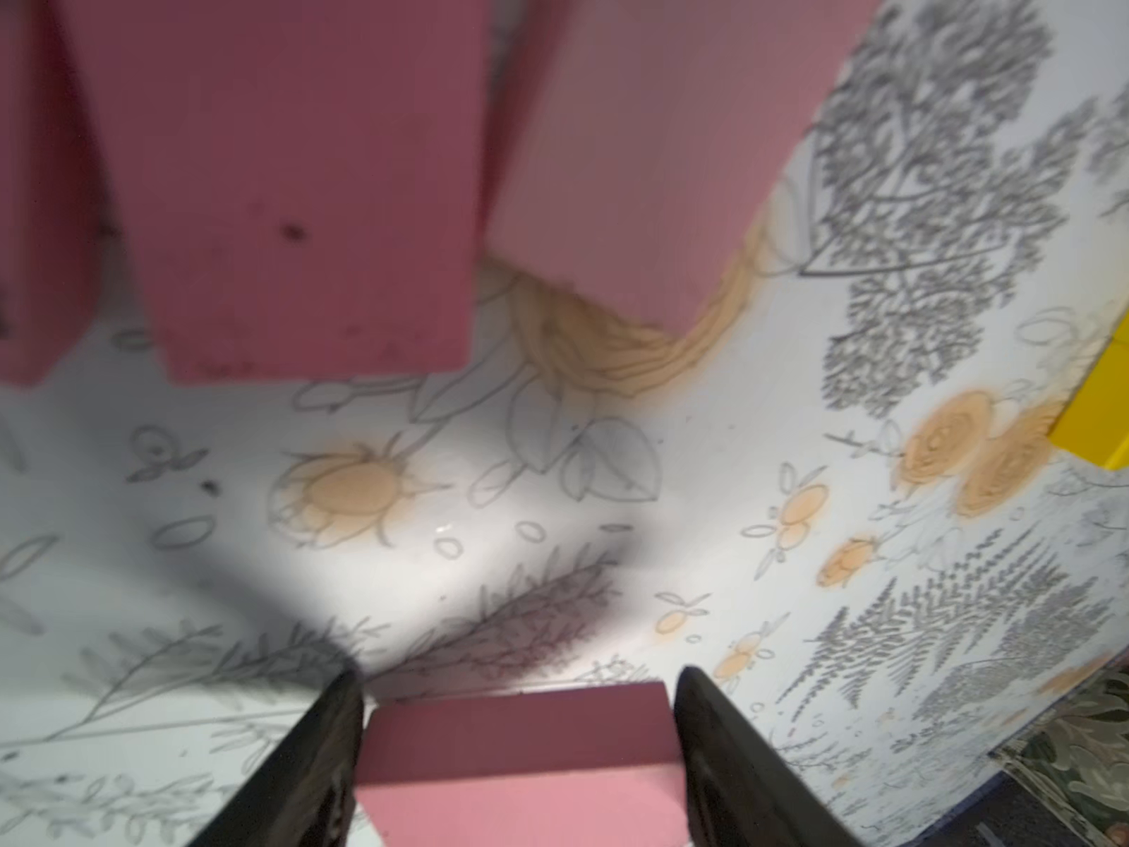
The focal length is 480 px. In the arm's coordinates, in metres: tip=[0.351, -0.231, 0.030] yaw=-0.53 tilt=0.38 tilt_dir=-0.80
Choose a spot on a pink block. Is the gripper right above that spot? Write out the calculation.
Pink block: at (550, 769)
Going straight down, the gripper lands at: (512, 689)
Gap right in the image ≈ 0.002 m
Gap up in the image ≈ -0.003 m
Image right, in the arm's axes = (cos(yaw), sin(yaw)) = (cos(-0.53), sin(-0.53)) = (0.863, -0.506)
Image up, in the arm's axes = (-sin(yaw), cos(yaw)) = (0.506, 0.863)
Move = gap right · image right + gap up · image up = 0.002 · (0.863, -0.506) + (-0.003) · (0.506, 0.863) = (0.000, -0.004) m
Goal = tip + move = (0.351, -0.231) + (0.000, -0.004) = (0.351, -0.235) m
Length of the move = √(0.000² + (-0.004)²) = 0.004 m
Lined up (within 0.02 m)? 0.004 < 0.02, so yes
